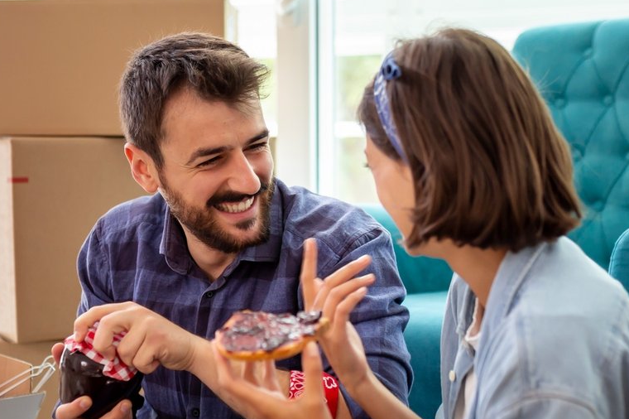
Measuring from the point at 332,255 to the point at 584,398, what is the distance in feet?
2.16

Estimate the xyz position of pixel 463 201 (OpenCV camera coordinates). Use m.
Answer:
(0.14, -0.01, 1.09)

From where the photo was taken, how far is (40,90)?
256 centimetres

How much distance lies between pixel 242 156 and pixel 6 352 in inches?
42.0

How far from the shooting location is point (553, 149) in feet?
3.75

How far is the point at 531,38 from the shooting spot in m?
2.81

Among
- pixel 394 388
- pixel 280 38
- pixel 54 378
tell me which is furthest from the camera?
pixel 280 38

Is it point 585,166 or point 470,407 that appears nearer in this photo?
point 470,407

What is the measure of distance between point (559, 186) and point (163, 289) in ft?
2.37

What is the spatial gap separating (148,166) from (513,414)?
0.89 meters

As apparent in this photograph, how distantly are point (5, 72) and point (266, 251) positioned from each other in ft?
3.92

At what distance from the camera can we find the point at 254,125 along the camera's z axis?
1672mm

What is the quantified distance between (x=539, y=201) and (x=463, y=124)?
101 millimetres

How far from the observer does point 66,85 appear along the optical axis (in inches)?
101

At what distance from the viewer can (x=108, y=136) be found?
2.57 meters

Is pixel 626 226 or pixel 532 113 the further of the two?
pixel 626 226

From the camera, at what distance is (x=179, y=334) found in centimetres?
141

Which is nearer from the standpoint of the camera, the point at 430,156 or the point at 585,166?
the point at 430,156

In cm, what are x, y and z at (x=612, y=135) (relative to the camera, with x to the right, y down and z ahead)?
(67, -17, 269)

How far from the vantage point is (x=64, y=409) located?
146 centimetres

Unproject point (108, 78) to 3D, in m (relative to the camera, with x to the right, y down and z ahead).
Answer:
(-0.45, -0.29, 2.55)

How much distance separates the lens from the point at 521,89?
3.69 ft

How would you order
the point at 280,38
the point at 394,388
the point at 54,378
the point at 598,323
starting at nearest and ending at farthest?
the point at 598,323 → the point at 394,388 → the point at 54,378 → the point at 280,38
